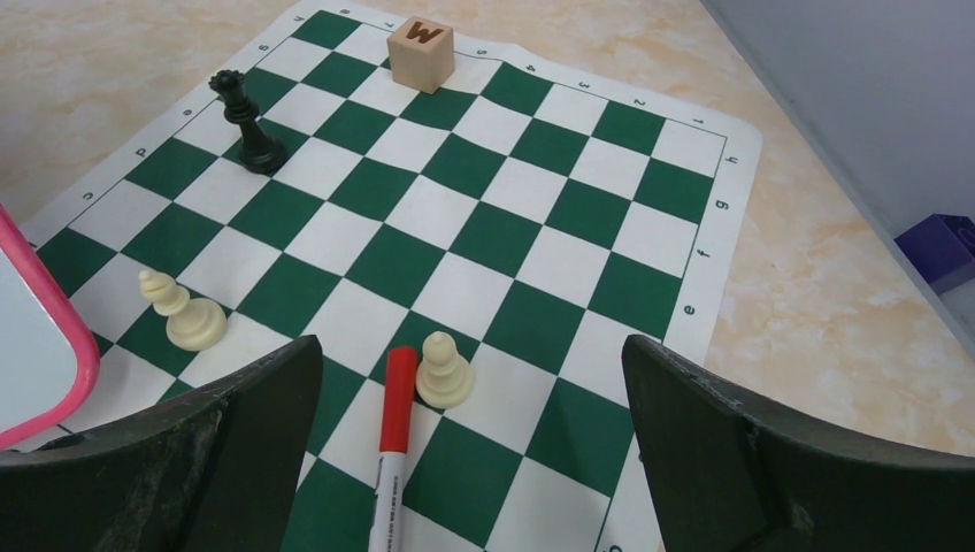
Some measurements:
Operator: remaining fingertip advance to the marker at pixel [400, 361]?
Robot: About 0.026 metres, forward only.
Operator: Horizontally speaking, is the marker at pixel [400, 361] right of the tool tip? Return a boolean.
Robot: False
